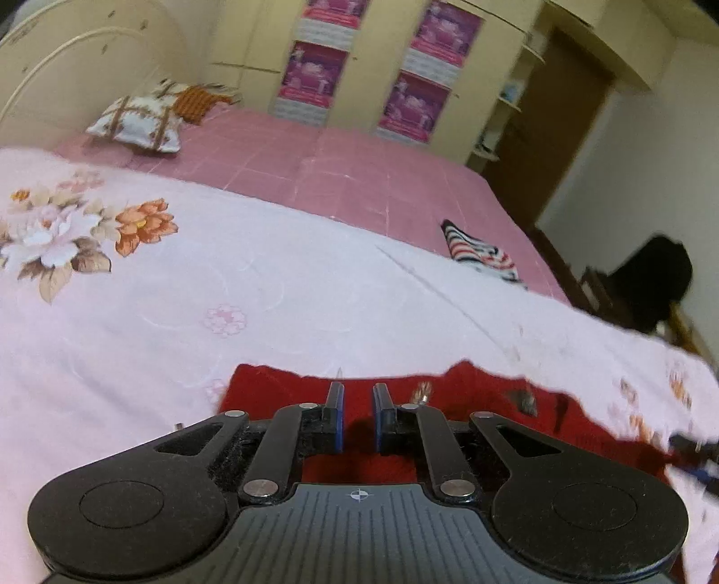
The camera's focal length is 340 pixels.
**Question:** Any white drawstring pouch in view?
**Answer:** nope

**Question:** Locate the floral sheet and estimate the distance from the camera (centimetres). If it isn't there, say "n/a".
**Answer:** x=225, y=288, 24cm

